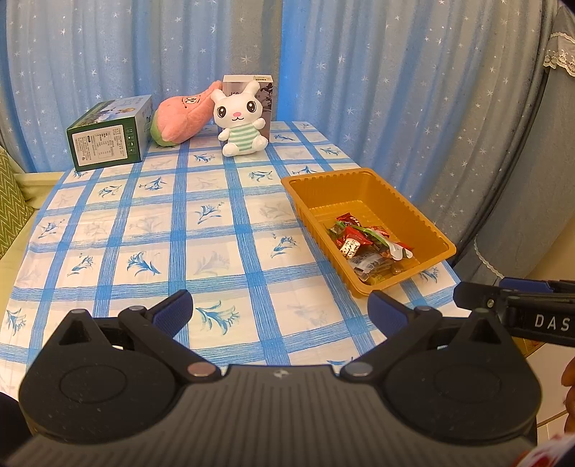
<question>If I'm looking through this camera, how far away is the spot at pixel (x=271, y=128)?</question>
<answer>Roughly 839mm</answer>
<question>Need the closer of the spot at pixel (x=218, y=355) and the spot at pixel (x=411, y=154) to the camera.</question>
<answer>The spot at pixel (x=218, y=355)</answer>
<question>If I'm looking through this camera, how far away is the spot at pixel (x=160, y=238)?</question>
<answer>Roughly 429mm</answer>
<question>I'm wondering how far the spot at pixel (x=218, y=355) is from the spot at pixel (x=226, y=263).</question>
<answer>Roughly 152mm</answer>
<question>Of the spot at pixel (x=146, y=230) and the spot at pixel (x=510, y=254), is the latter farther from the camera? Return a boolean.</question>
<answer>True</answer>
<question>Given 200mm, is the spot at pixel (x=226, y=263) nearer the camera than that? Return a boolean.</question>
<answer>False</answer>
